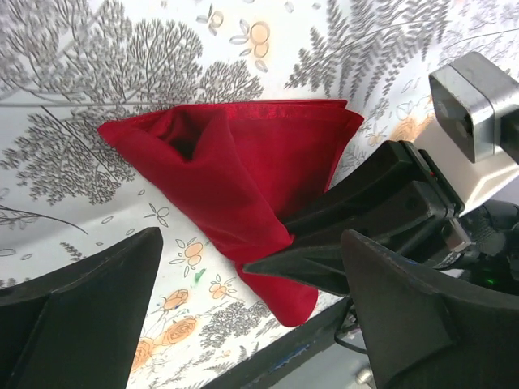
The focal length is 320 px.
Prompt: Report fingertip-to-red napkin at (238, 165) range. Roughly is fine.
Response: roughly 3 centimeters

